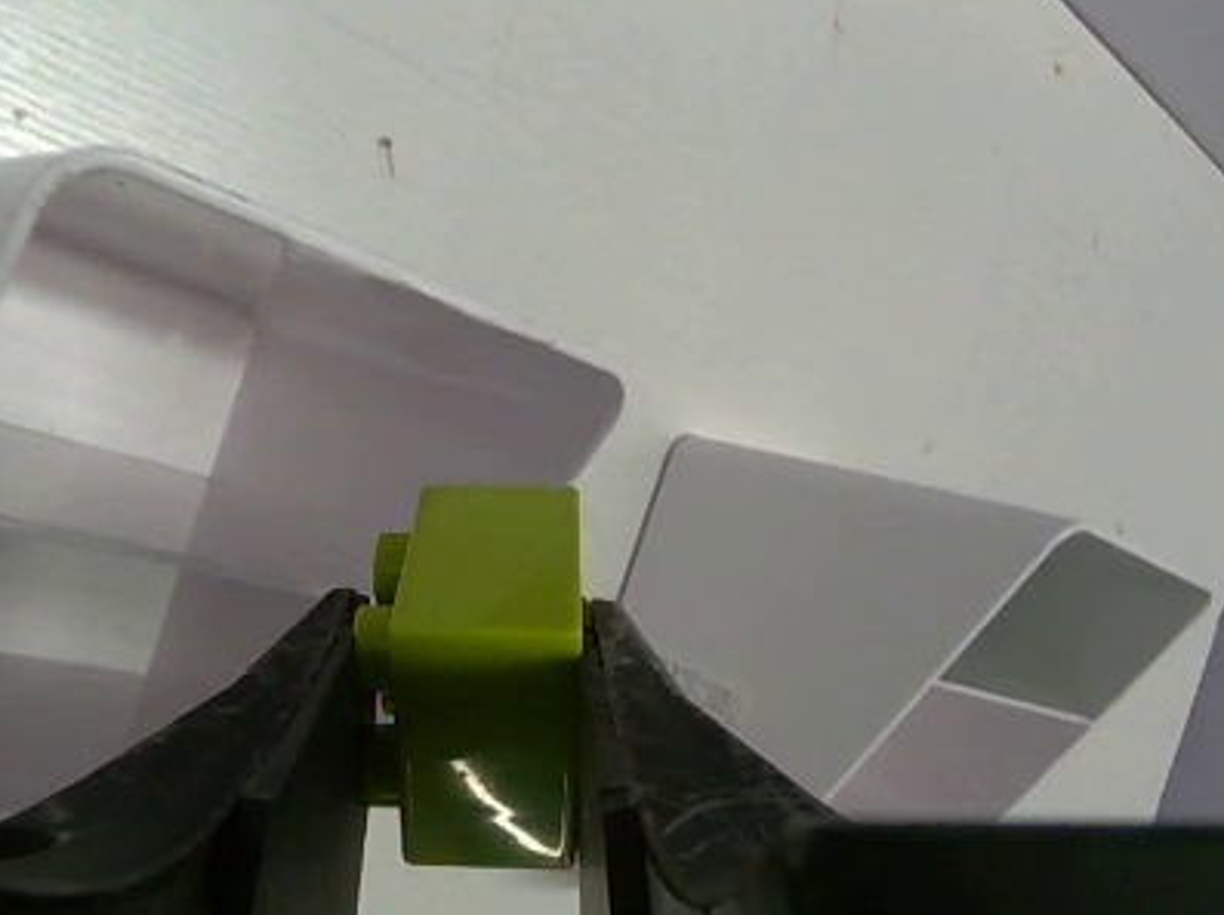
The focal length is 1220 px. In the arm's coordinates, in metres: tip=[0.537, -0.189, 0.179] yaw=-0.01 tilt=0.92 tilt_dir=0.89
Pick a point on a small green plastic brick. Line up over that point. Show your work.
Small green plastic brick: pixel (476, 639)
Where the gripper would land: (56, 450)
Offset right in the picture ≈ -0.014 m (measured parallel to the ground, though from here the point appears right of the landing spot)
Offset up in the picture ≈ 0.006 m (measured parallel to the ground, though from here the point appears below the landing spot)
Picture right, in the arm's axes = (cos(yaw), sin(yaw)) = (cos(-0.01), sin(-0.01)) = (1.000, -0.010)
Picture up, in the arm's axes = (-sin(yaw), cos(yaw)) = (0.010, 1.000)
Move = offset right * picture right + offset up * picture up = -0.014 * (1.000, -0.010) + 0.006 * (0.010, 1.000) = (-0.014, 0.006) m
New position = tip + move = (0.537, -0.189) + (-0.014, 0.006) = (0.523, -0.183) m
Length of the move = sqrt((-0.014)^2 + 0.006^2) = 0.015 m
Lined up before the move (within 0.02 m)? 0.015 < 0.02, so yes
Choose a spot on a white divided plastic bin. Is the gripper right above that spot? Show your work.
White divided plastic bin: pixel (907, 645)
Where the gripper would land: (56, 450)
Offset right in the picture ≈ 0.173 m
Offset up in the picture ≈ -0.055 m
Picture right, in the arm's axes = (cos(yaw), sin(yaw)) = (cos(-0.01), sin(-0.01)) = (1.000, -0.010)
Picture up, in the arm's axes = (-sin(yaw), cos(yaw)) = (0.010, 1.000)
Move = offset right * picture right + offset up * picture up = 0.173 * (1.000, -0.010) + (-0.055) * (0.010, 1.000) = (0.172, -0.057) m
New position = tip + move = (0.537, -0.189) + (0.172, -0.057) = (0.709, -0.246) m
Length of the move = sqrt(0.172^2 + (-0.057)^2) = 0.181 m
Lined up (within 0.02 m)? 0.181 >= 0.02, so no
